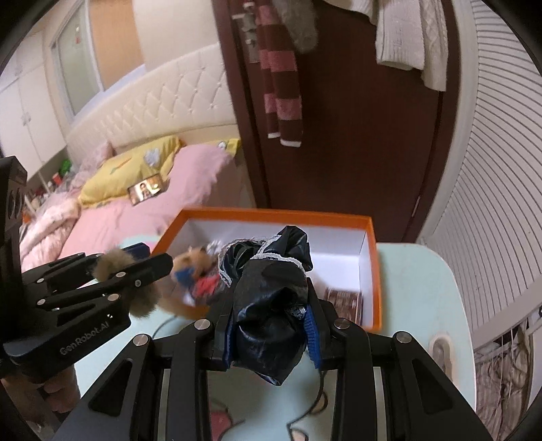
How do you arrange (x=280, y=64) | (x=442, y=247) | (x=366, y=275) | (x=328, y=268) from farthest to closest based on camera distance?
(x=442, y=247) > (x=280, y=64) > (x=328, y=268) > (x=366, y=275)

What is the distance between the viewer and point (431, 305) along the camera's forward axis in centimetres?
18.4

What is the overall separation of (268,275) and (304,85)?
66.9cm

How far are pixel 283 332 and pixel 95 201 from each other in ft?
3.515

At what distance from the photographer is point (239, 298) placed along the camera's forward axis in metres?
0.087

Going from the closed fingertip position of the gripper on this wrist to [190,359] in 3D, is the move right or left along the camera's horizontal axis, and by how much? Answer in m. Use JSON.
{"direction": "left", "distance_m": 0.028}

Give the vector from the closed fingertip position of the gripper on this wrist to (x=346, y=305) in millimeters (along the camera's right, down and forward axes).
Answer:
(74, 39, 62)

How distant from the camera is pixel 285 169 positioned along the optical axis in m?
0.816

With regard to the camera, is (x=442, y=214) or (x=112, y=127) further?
(x=112, y=127)

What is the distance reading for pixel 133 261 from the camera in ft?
0.399

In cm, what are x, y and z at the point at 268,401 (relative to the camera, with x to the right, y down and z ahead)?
(-0.2, 15.9, 14.6)

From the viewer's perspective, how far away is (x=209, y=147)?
73.4cm

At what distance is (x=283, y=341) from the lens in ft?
0.259

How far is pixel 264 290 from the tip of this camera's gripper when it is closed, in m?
0.046

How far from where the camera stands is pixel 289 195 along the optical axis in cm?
90.9

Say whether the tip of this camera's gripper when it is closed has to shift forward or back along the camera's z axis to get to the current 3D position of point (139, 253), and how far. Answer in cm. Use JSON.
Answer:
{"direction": "forward", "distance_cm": 2.6}

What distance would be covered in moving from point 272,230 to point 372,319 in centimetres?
15.6

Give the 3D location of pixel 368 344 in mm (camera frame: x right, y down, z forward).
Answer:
(35, 42, 62)

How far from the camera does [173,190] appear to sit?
0.619 meters

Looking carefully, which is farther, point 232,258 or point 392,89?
point 392,89

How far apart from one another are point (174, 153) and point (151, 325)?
29.69 inches

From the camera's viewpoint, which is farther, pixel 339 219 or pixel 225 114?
pixel 225 114

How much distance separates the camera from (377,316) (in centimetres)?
13.6

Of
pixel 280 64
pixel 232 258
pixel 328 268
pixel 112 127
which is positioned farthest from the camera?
pixel 112 127

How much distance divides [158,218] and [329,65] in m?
0.679

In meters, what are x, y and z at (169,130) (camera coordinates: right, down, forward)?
(-0.469, -0.462, 0.805)

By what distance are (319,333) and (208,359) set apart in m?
0.043
